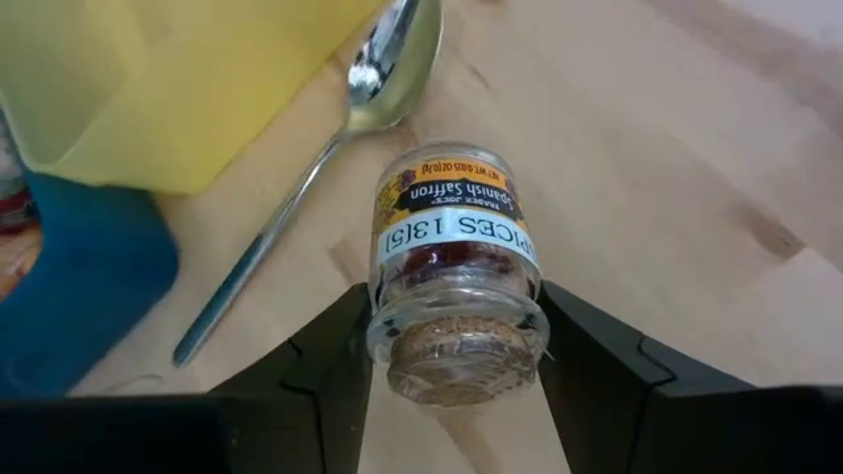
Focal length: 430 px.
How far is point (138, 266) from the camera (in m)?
0.198
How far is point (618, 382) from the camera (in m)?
0.073
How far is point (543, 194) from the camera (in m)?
0.167
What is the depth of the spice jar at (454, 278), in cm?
9.6
